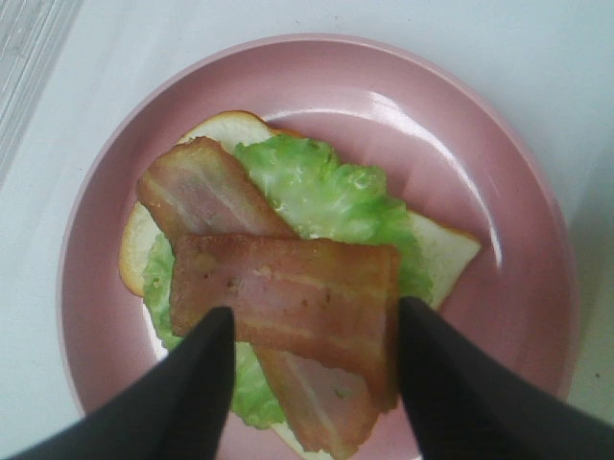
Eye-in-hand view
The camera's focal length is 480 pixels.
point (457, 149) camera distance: 19.6 cm
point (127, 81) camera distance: 24.3 cm
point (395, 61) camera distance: 18.9 cm
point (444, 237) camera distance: 18.0 cm
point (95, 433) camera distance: 6.9 cm
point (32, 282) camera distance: 24.1 cm
